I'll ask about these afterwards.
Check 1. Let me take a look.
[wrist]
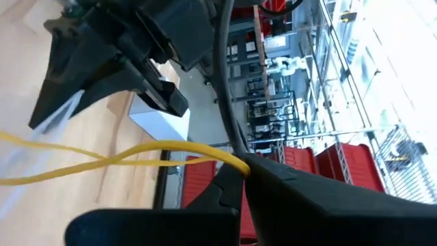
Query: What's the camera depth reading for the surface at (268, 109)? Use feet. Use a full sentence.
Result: The surface at (268, 109) appears at a camera distance of 16.3 feet.
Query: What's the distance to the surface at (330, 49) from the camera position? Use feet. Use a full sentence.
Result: The camera depth at the surface at (330, 49) is 14.6 feet.
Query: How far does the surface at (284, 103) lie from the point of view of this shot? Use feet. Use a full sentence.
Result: The camera sees the surface at (284, 103) at a depth of 15.7 feet.
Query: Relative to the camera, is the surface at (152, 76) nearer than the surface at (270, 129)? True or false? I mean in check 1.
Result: true
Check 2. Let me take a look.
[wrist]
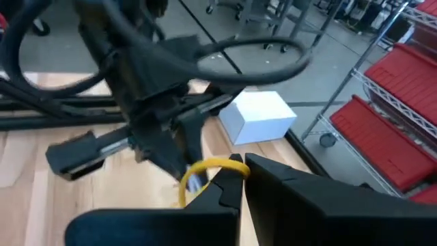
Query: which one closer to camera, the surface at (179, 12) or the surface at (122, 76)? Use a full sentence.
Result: Looking at the surface at (179, 12) and the surface at (122, 76), what sits nearer the lens is the surface at (122, 76).
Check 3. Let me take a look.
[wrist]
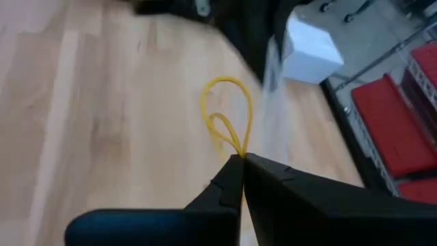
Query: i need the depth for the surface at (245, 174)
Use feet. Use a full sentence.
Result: The distance between the lens and the surface at (245, 174) is 0.3 feet.
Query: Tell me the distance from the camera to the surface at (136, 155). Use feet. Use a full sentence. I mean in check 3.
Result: The range from the camera to the surface at (136, 155) is 0.9 feet.
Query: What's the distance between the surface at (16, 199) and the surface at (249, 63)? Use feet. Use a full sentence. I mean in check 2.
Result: The real-world distance between the surface at (16, 199) and the surface at (249, 63) is approximately 8.8 feet.
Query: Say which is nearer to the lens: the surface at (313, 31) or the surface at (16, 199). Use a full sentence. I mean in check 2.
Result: Between the surface at (313, 31) and the surface at (16, 199), the one closer to the camera is the surface at (16, 199).
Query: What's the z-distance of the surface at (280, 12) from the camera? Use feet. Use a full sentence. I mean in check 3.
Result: The distance between the lens and the surface at (280, 12) is 0.5 feet.
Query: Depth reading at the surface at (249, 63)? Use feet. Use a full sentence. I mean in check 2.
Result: The image puts the surface at (249, 63) at a depth of 9.1 feet.
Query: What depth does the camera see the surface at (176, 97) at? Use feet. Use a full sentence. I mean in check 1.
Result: Seen from the camera, the surface at (176, 97) lies at a depth of 0.7 feet.
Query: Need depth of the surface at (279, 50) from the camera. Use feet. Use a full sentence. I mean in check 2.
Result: Judging by eye, the surface at (279, 50) is 11.3 feet from the camera.
